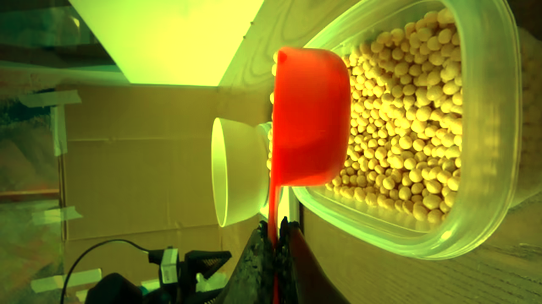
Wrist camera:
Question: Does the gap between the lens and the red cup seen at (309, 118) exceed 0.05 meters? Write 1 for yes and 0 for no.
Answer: 1

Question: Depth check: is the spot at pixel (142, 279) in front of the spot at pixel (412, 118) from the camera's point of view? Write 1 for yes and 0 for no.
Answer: 0

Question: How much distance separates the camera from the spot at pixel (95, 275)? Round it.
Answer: 1.08 meters

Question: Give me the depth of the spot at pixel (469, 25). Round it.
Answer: 0.08 meters

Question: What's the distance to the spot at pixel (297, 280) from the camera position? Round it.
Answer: 0.06 meters

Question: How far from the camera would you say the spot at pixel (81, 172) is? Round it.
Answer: 1.06 meters

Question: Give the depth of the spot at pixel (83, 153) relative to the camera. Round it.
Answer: 1.06 meters

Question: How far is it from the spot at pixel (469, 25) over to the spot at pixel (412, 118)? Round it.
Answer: 0.06 meters

